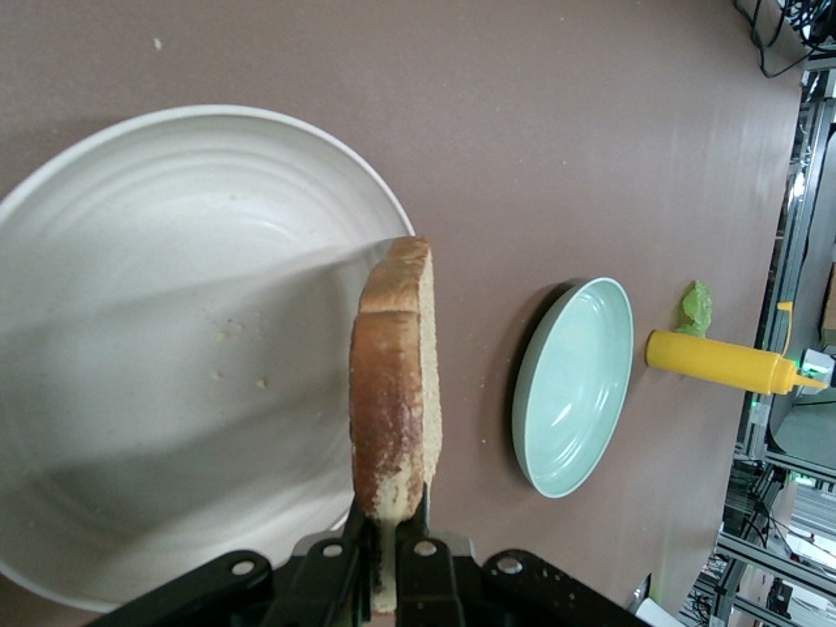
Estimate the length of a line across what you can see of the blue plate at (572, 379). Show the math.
Physical size ≈ 19.8 cm
Edges: (544, 494), (598, 279)
Apparent size = √((598 - 544)² + (494 - 279)²) = 222 px
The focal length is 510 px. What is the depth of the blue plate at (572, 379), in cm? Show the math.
Depth = focal length · physical size / apparent size = 510 · 19.8 / 222 = 45.5 cm
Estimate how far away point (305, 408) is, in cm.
24.9
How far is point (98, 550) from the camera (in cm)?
18.9
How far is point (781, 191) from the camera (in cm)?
119.2
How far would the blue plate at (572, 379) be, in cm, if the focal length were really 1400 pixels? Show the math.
Depth = focal length · physical size / apparent size = 1400 · 19.8 / 222 = 124.9 cm
